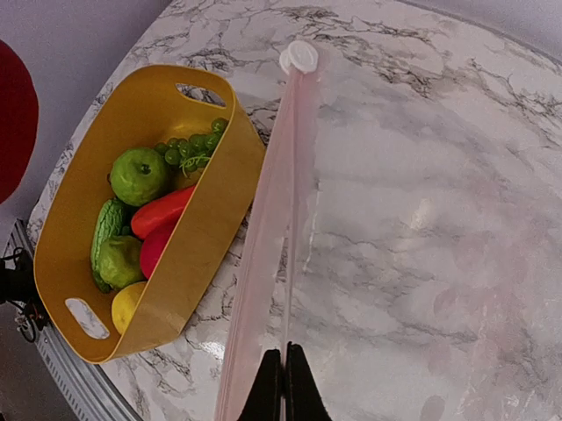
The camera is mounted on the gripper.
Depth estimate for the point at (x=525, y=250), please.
That's 22.6 centimetres.
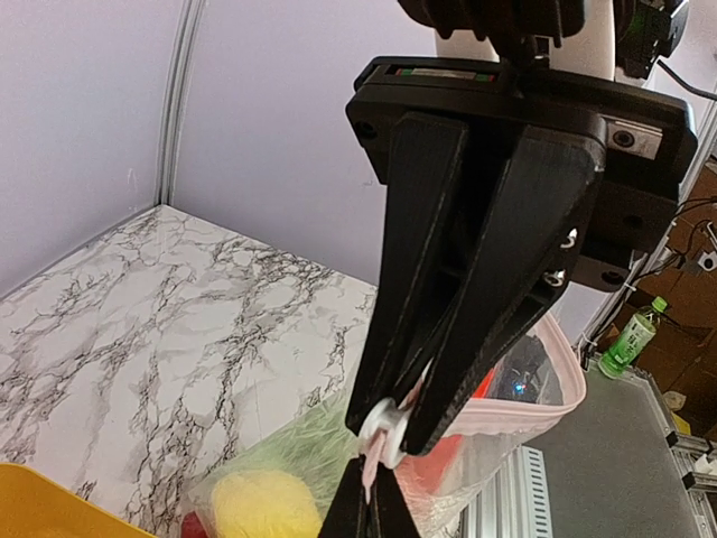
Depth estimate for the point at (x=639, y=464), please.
That's 50.0 centimetres.
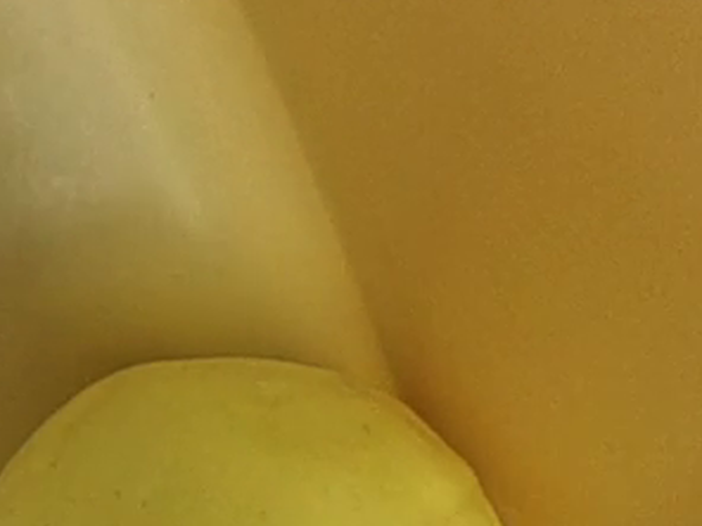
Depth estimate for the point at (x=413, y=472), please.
That's 8.5 centimetres.
